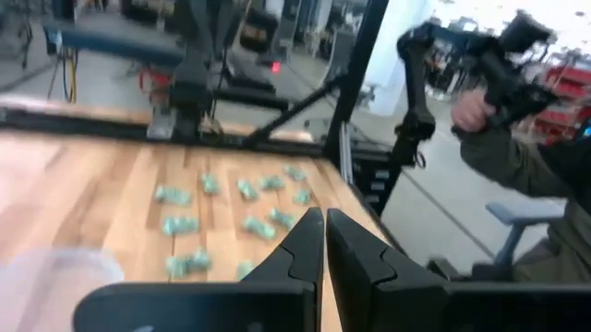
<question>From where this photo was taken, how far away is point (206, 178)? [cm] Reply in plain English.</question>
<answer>It's about 57.6 cm away.</answer>
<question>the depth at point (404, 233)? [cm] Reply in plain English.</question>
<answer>Approximately 202.4 cm.</answer>
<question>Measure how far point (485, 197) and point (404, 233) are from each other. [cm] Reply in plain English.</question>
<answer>Around 115.1 cm.</answer>
